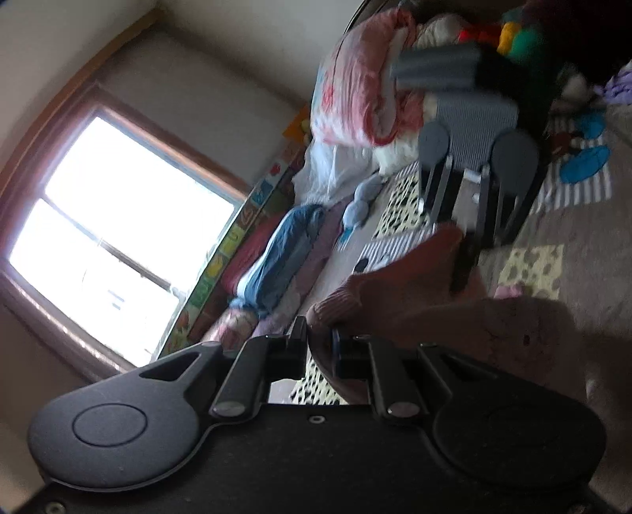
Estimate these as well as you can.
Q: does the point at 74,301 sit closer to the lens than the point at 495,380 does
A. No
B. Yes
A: A.
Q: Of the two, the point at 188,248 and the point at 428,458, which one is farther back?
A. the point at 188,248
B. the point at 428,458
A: A.
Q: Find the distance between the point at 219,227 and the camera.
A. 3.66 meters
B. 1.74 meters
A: B.
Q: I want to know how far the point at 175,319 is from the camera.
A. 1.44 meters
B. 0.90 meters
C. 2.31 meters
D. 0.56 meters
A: A.
